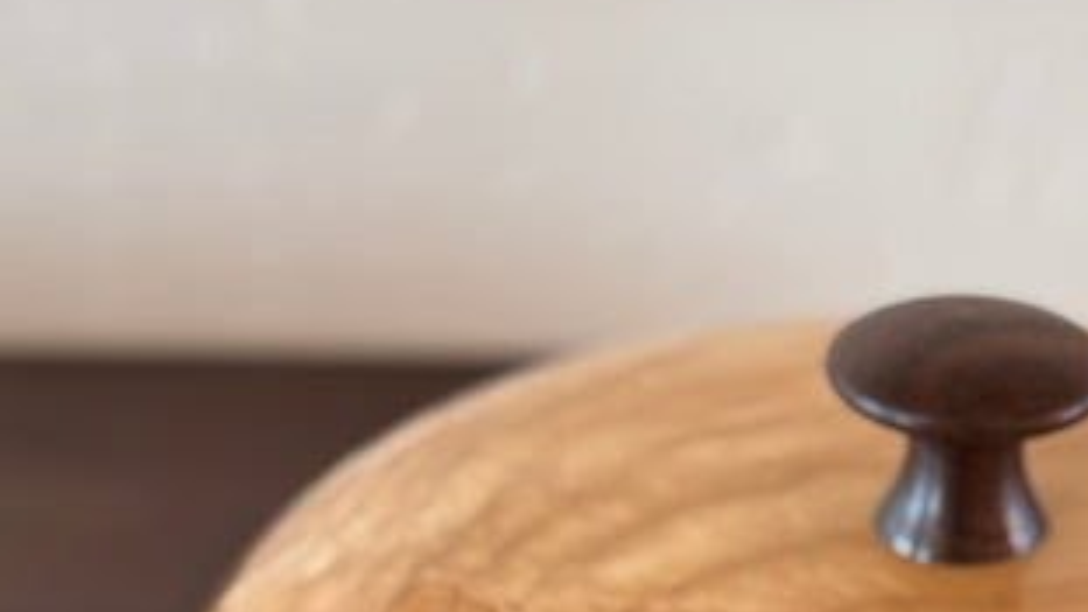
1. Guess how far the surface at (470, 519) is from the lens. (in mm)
624 millimeters
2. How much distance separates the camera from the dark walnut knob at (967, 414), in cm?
58.5 centimeters
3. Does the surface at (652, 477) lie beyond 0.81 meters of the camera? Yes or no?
no
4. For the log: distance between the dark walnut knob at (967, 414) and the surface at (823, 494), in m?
0.048 meters
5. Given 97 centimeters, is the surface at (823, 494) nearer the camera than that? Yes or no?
yes
